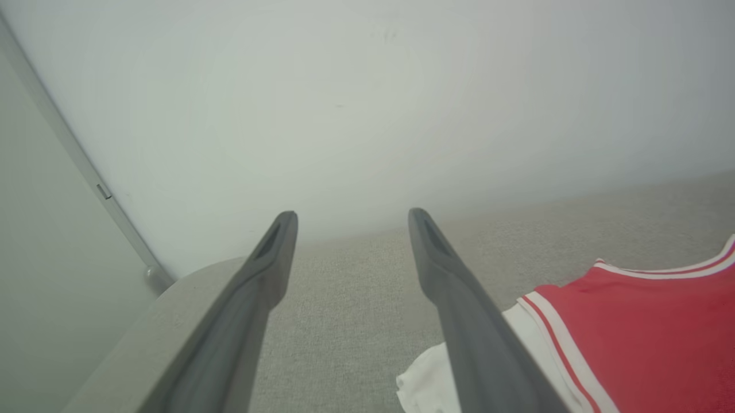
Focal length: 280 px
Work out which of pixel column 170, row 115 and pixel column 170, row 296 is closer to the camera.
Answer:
pixel column 170, row 296
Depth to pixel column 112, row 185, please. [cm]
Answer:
60.6
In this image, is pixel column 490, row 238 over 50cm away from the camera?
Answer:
no
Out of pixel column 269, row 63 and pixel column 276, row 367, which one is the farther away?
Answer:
pixel column 269, row 63
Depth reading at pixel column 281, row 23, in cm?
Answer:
45.7
